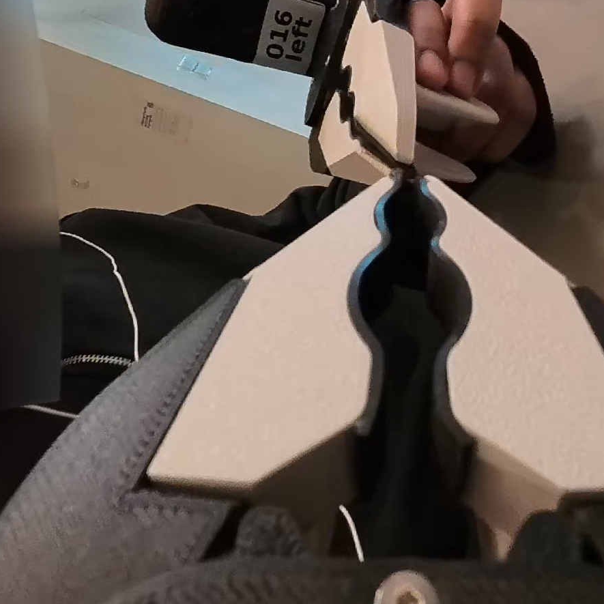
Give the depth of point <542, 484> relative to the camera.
6.3 cm.

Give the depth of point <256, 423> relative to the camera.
7.6 cm.

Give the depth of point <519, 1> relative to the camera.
35.2 cm.

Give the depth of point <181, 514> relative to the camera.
6.9 cm.

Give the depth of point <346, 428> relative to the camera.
7.3 cm.

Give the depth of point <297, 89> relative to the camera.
450.4 cm.

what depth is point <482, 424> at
7.0 cm.

